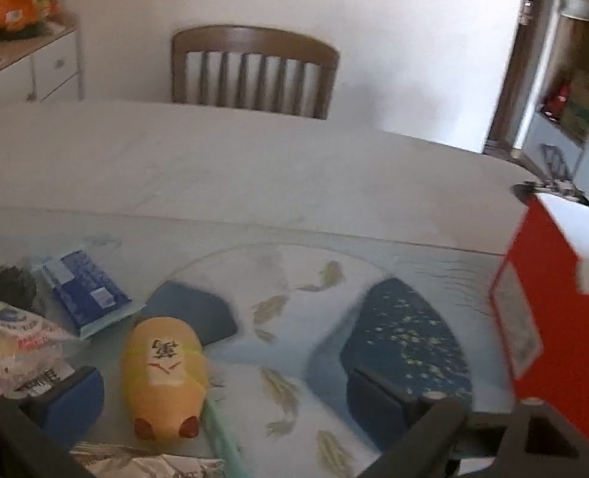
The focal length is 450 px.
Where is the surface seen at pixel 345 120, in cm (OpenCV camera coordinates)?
(16.0, -36.0, 133.1)

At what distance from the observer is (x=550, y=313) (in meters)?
0.277

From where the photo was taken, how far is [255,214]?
43.0cm

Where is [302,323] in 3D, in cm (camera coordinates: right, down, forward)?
(0.6, 6.1, 32.3)

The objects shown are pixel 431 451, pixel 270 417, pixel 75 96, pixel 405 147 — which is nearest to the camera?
pixel 431 451

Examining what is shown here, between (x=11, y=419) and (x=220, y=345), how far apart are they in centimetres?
22.7

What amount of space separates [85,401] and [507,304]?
13.21 inches

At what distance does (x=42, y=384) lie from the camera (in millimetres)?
220

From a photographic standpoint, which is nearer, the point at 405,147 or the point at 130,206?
the point at 130,206

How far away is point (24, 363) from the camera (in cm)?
20.3

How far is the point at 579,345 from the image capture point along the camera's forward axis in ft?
0.768

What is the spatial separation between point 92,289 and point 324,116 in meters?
1.038

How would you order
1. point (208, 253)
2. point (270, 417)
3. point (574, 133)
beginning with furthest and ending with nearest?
point (574, 133)
point (208, 253)
point (270, 417)

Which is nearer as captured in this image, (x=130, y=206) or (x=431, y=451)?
(x=431, y=451)

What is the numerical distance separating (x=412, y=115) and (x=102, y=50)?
37.22 inches

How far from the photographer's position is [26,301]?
0.270m

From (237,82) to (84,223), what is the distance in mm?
953

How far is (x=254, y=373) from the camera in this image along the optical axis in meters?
0.279

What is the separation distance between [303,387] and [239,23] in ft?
3.685

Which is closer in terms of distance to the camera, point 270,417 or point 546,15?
point 270,417

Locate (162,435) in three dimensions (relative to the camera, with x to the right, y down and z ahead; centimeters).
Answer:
(-6.4, 9.9, 20.3)

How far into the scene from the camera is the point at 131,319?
296mm

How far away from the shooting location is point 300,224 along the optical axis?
1.399 feet
